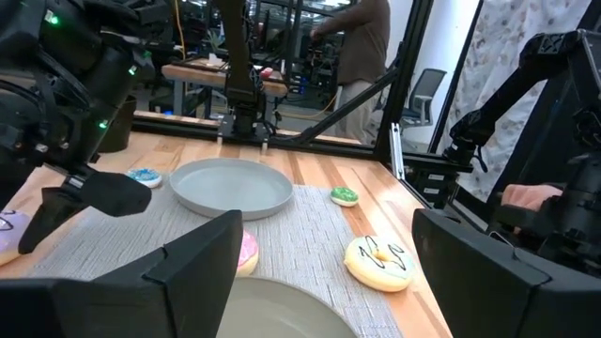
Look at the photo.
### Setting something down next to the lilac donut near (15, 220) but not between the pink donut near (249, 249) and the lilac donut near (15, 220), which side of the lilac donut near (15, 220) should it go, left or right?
left

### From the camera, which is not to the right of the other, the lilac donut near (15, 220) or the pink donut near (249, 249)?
the lilac donut

